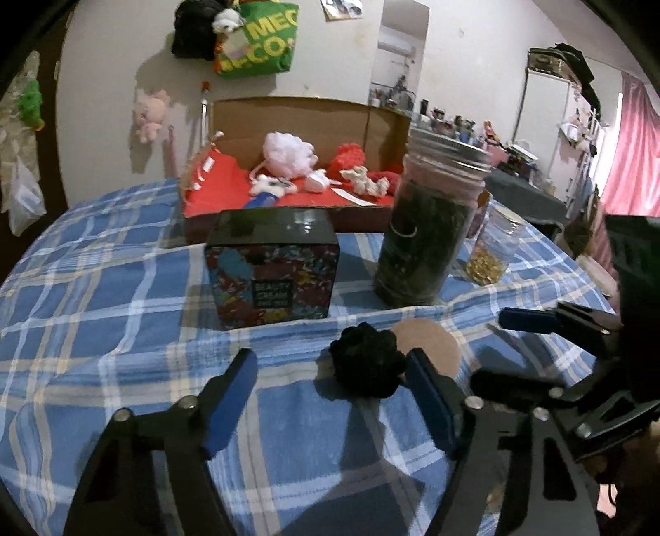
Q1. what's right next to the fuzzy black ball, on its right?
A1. a flat, round beige object

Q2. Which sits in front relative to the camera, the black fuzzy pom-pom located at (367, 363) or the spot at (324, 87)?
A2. the black fuzzy pom-pom located at (367, 363)

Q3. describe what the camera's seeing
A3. Black gripper jaws reach over a bed or table covered in blue plaid cloth, with a fuzzy black ball, a patterned box, jars and an open cardboard box of soft items in a cluttered room.

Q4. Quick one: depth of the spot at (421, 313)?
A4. 17.7 cm

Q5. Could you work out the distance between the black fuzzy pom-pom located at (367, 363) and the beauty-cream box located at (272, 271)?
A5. 6.7 cm

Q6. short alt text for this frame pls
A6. Robot gripper over a plaid-covered surface with assorted items

